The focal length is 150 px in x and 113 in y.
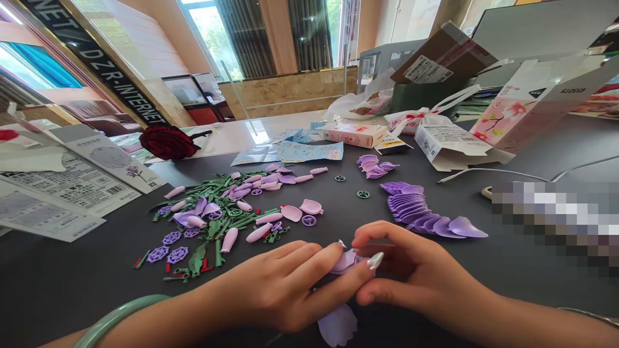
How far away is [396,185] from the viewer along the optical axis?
27.9 centimetres

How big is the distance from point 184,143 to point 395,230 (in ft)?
2.208

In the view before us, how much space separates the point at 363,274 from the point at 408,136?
1.767 ft

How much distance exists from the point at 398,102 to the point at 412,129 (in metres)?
0.237

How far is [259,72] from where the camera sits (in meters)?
2.125

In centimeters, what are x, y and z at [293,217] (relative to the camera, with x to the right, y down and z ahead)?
(-2.7, 9.8, 26.4)

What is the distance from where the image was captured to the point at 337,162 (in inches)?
16.23

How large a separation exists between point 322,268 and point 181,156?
26.15 inches

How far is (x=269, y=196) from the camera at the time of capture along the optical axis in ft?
1.084

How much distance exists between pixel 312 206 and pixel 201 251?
19.1 centimetres

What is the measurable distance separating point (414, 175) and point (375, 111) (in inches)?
23.96

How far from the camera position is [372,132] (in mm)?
427

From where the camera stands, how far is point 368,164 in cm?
36.3

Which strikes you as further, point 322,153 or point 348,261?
point 322,153

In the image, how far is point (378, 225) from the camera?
0.484ft

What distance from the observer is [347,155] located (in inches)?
17.24

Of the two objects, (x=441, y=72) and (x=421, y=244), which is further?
(x=441, y=72)

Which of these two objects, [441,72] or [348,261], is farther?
[441,72]

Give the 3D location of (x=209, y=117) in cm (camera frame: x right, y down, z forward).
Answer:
(-202.1, -155.3, 310.6)

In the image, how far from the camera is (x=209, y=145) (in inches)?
30.87

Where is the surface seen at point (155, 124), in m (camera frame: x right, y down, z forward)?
(-2.577, -1.117, 2.546)
